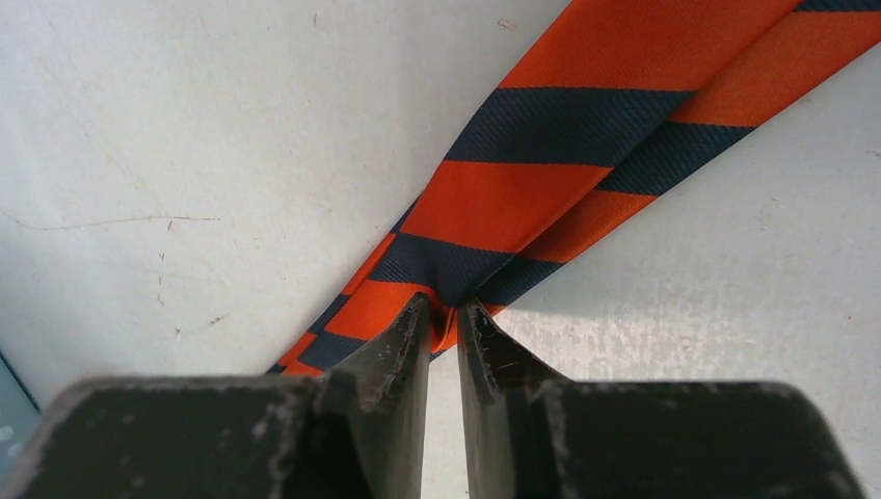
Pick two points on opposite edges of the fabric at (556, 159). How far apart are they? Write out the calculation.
Physical size ≈ 5.0 cm
Opposite edges: (501, 82), (607, 232)
Size in the image = √((607 - 501)² + (232 - 82)²) = 184 px
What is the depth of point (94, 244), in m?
0.218
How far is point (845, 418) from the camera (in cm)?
12.5
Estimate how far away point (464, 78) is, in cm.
12.5
